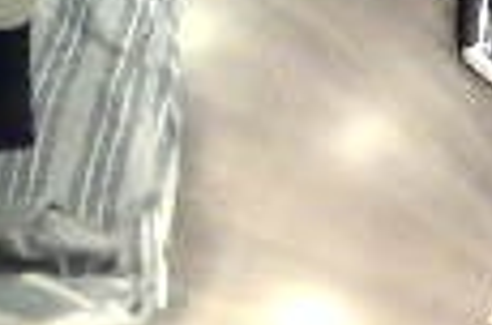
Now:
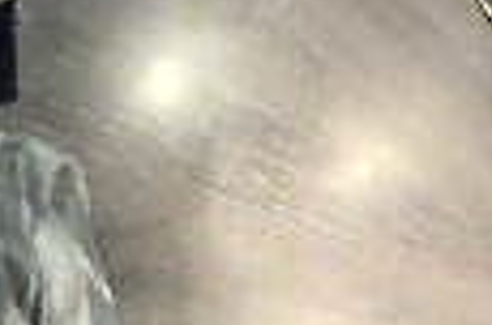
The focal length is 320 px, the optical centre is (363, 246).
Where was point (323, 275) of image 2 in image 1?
[281, 74]
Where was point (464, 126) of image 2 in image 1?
[394, 34]
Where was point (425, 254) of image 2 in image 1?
[349, 91]
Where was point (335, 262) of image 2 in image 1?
[290, 71]
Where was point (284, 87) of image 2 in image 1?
out of view
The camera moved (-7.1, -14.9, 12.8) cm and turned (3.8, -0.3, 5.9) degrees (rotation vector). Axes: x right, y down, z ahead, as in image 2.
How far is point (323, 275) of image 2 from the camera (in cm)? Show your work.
Match in image 1: (281, 74)
Lens distortion: too large to triangulate
Estimated depth ≈ 15.8 cm
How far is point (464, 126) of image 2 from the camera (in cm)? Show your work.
Match in image 1: (394, 34)
Lens distortion: too large to triangulate
Estimated depth ≈ 25.3 cm
